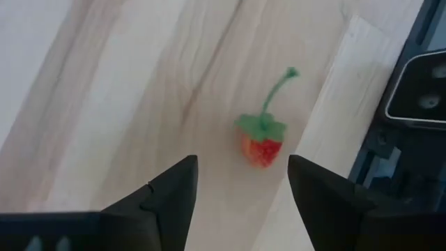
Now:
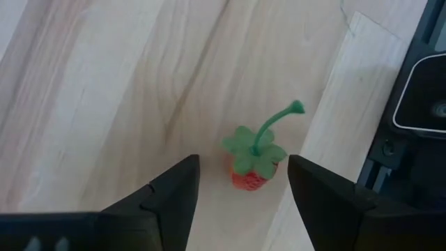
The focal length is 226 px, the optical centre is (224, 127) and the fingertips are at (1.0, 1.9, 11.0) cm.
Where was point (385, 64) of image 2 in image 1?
[381, 62]
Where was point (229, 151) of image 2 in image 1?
[241, 127]
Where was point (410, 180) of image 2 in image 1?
[400, 168]
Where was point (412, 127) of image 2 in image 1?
[403, 118]
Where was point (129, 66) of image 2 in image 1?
[153, 58]
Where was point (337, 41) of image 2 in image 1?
[337, 39]
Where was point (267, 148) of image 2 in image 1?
[272, 124]
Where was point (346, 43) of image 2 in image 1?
[345, 42]
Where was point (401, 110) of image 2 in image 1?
[393, 102]
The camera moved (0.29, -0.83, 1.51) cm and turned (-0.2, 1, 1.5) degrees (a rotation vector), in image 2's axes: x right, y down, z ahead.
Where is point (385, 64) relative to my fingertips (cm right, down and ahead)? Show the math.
Match in image 1: (381, 62)
Lens distortion: small, but the shift is too small to rely on once the turn is undone
Estimated depth ≈ 13.3 cm
Right of the camera ≈ 9.6 cm
Down from the camera ≈ -3.8 cm
From the fingertips = (right, down, depth) - fingertips = (9.6, -3.8, 13.3) - (1.0, 1.9, 11.0) = (8.6, -5.7, 2.3) cm
Would the fingertips close on that exact spot? no
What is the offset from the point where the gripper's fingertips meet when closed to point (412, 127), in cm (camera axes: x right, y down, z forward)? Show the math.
Match in image 1: (403, 118)
Lens distortion: small
Without the rotation = (403, 118) rotated by (0.2, -1, -1.5) degrees = (396, 113)
Shift in x = 396 - 412 = -16 px
Pixels from centre = 396 - 224 = 172 px
Depth = (focal length · move right - pixels from centre · move ahead) / shift = (226 · 0.29 - 172 · 1.51) / (-16) = (65.54 - 259.72) / (-16) = -194.18 / (-16) = 12.1 cm
Right of the camera = (x - centre x) · depth / focal length = (412 - 224) · 12.1 / 226 = 10.1 cm
Down from the camera = (y - centre y) · depth / focal length = (127 - 127) · 12.1 / 226 = 0.0 cm
From the fingertips = (right, down, depth) - fingertips = (10.1, 0.0, 12.1) - (1.0, 1.9, 11.0) = (9.1, -1.9, 1.1) cm
Would the fingertips close on that exact spot? no
